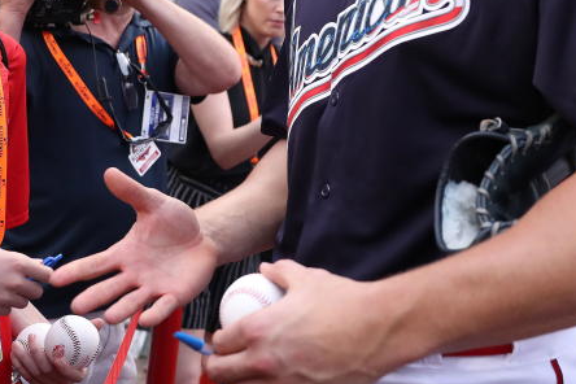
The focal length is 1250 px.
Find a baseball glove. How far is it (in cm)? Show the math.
Position in the image: (500, 178)
Endpoints: (433, 228), (570, 125)
Apparent span = √((570 - 433)² + (228 - 125)²) = 171 px
Physical span ≈ 18.7 cm
Depth = focal length × physical span / apparent span = 1250 × 18.7 / 171 = 136.7 cm
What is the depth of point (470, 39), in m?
1.403
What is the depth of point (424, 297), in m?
1.286
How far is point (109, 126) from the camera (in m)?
2.394
